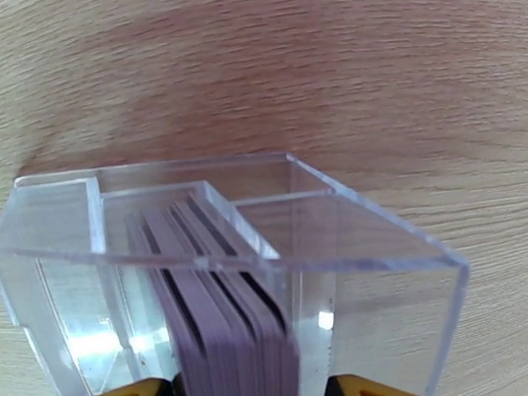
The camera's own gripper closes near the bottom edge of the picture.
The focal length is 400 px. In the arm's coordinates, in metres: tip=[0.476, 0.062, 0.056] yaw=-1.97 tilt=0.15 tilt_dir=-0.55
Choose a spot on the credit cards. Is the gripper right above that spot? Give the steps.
Credit cards: pixel (232, 326)
Spot straight below the gripper: (253, 395)
Gap right in the image ~ -0.004 m
Gap up in the image ~ 0.029 m
Image right, in the arm's axes = (cos(yaw), sin(yaw)) = (cos(-1.97), sin(-1.97)) = (-0.389, -0.921)
Image up, in the arm's axes = (-sin(yaw), cos(yaw)) = (0.921, -0.389)
Move = gap right * image right + gap up * image up = -0.004 * (-0.389, -0.921) + 0.029 * (0.921, -0.389) = (0.028, -0.008) m
New position = tip + move = (0.476, 0.062) + (0.028, -0.008) = (0.504, 0.054) m
Length of the move = sqrt(0.028**2 + (-0.008)**2) = 0.029 m
Lined up (within 0.02 m)? 0.029 >= 0.02, so no
